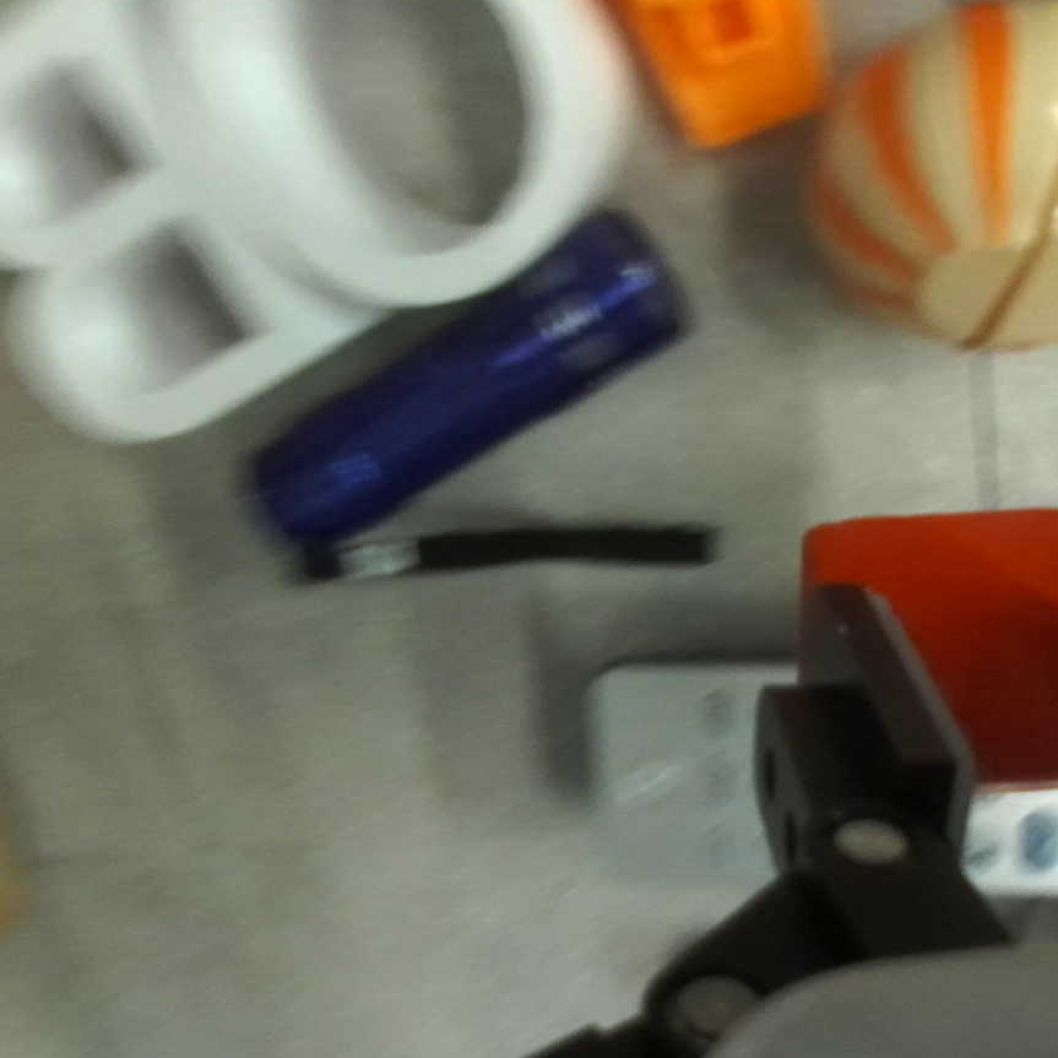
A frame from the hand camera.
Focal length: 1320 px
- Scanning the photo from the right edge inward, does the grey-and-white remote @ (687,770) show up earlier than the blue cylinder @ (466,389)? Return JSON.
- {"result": "yes"}
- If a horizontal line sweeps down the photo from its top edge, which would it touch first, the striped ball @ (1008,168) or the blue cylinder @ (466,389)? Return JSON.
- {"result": "the striped ball"}
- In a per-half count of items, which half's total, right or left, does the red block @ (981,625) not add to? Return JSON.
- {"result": "left"}
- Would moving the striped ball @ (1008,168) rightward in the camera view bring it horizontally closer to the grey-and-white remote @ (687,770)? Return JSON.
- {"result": "no"}
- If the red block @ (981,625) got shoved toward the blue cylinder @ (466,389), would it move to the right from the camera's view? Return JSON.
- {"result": "no"}
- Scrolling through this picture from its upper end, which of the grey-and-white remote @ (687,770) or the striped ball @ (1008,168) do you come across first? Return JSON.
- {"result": "the striped ball"}
